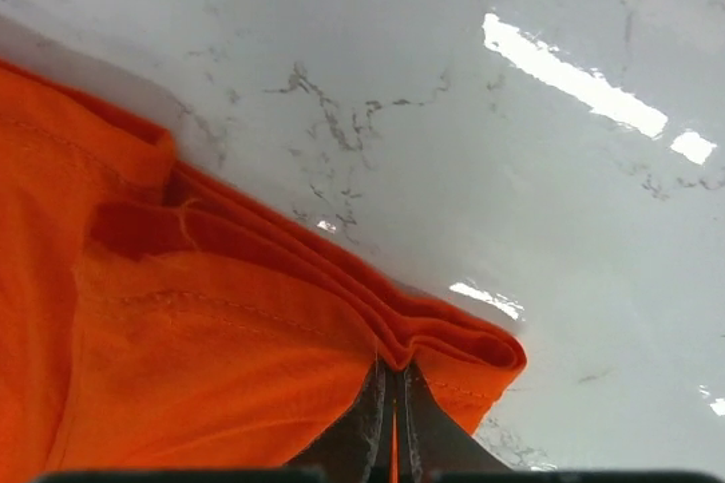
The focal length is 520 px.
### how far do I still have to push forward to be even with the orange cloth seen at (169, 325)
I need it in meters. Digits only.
0.009

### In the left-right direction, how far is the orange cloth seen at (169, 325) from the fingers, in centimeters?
left by 6.3

